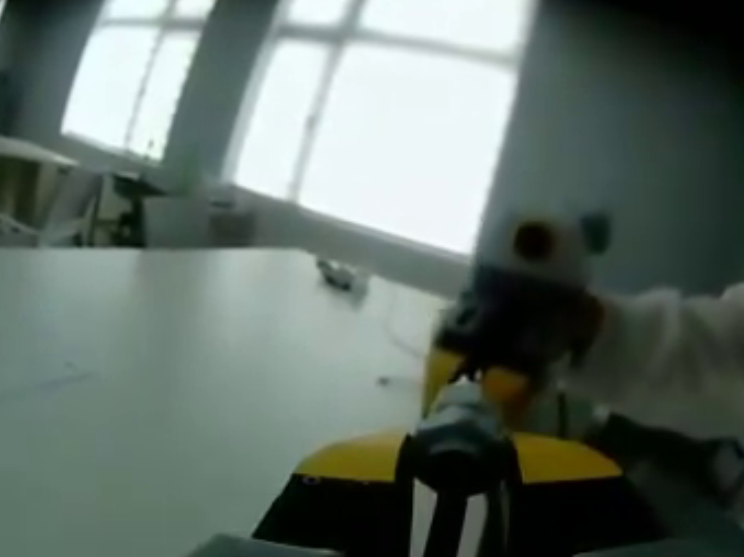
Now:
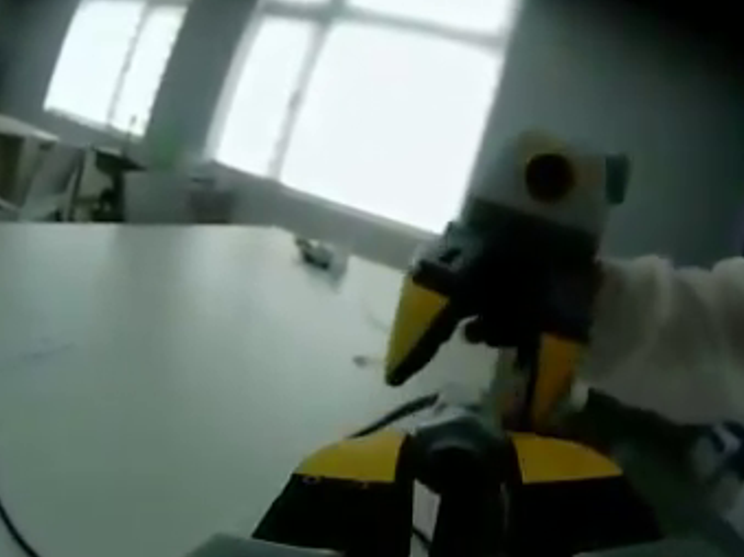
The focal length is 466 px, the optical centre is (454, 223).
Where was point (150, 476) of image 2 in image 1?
[180, 499]
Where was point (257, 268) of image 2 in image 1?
[279, 291]
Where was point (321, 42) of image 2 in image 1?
[336, 64]
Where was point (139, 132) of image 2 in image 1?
[157, 156]
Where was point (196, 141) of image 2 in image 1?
[214, 164]
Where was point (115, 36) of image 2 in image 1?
[130, 60]
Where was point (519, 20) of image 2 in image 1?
[531, 37]
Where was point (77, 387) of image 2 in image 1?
[106, 412]
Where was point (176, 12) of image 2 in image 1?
[190, 36]
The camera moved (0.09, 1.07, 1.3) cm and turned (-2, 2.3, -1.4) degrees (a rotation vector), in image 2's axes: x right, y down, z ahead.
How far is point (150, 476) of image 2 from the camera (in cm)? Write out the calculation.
Match in image 1: (180, 499)
Lens distortion: too large to triangulate
Depth by eye ≈ 34.1 cm
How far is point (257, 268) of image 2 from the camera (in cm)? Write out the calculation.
Match in image 1: (279, 291)
Lens distortion: too large to triangulate
Depth by eye ≈ 130.9 cm
